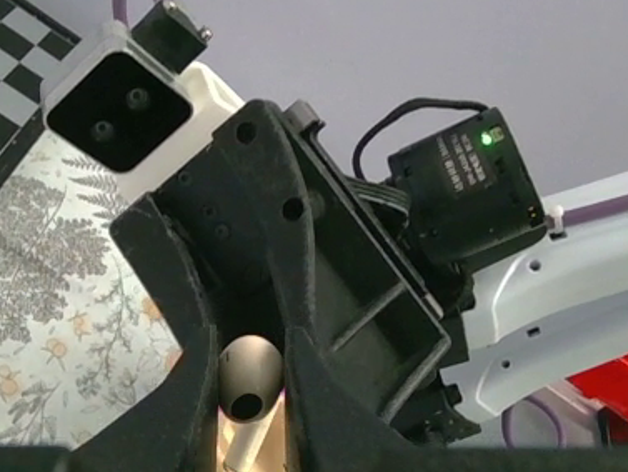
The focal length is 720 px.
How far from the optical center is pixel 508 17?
25.88 inches

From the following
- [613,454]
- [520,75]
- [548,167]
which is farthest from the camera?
[548,167]

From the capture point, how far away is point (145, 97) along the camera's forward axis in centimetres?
25.3

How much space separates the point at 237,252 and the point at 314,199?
34 mm

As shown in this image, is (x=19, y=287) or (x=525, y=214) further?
(x=19, y=287)

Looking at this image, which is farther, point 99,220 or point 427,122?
point 427,122

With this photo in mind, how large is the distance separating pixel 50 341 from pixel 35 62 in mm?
268

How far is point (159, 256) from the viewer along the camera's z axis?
0.236m

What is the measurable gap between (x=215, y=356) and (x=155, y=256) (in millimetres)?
115

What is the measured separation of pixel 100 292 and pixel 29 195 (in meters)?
0.098

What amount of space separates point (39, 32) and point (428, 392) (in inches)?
18.53

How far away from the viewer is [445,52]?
682mm

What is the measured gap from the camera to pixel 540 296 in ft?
1.293

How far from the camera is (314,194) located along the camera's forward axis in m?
0.234

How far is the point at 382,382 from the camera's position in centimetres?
21.0

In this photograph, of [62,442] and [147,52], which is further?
[62,442]

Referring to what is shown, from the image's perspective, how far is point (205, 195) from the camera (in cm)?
24.8

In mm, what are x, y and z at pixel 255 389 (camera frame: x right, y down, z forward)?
(-11, 30, 137)

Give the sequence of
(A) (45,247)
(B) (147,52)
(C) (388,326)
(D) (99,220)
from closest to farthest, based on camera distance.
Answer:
(C) (388,326), (B) (147,52), (A) (45,247), (D) (99,220)

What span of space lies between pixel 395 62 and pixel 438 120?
7.4 cm

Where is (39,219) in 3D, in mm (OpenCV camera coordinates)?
(-215, -13, 546)

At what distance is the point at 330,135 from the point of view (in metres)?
0.746

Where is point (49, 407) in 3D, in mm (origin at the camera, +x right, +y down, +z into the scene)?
(-175, 113, 459)
